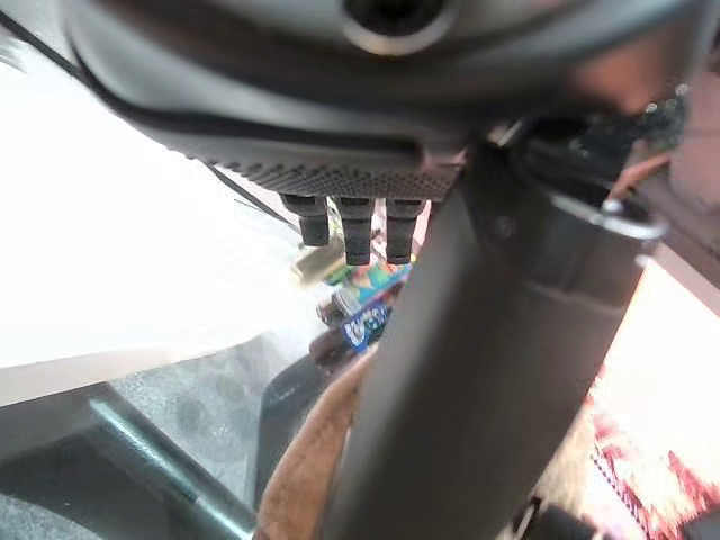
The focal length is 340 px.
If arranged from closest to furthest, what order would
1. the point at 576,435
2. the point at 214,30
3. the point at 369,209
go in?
1. the point at 214,30
2. the point at 576,435
3. the point at 369,209

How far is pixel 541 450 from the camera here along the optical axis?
0.078m

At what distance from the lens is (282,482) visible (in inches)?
4.09

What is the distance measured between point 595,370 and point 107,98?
0.360ft

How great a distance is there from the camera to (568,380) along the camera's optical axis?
0.230 feet

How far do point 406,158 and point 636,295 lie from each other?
0.051 meters

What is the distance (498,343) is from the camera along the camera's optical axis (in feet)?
0.209

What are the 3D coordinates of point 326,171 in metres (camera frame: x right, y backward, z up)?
(-0.012, -0.077, 0.025)

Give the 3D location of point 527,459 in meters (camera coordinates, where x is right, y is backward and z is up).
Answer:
(0.034, -0.078, -0.040)

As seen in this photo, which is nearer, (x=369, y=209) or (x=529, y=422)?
(x=529, y=422)

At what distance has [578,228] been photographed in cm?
5.5

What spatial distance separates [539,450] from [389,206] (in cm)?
8.6

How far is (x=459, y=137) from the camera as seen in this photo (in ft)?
0.200

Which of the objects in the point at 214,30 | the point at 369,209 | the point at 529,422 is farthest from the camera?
the point at 369,209

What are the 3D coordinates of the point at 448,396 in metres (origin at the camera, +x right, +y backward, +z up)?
(0.015, -0.072, -0.024)

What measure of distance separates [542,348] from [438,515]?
5.0 cm

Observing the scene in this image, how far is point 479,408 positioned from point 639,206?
4.9 centimetres

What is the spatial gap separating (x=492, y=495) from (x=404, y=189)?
7.5 centimetres

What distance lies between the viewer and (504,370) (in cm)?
6.6

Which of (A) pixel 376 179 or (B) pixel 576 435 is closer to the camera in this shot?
(A) pixel 376 179

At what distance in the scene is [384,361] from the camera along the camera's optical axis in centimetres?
8.7

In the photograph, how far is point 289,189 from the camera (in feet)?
0.288

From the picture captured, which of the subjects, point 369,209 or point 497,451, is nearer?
point 497,451
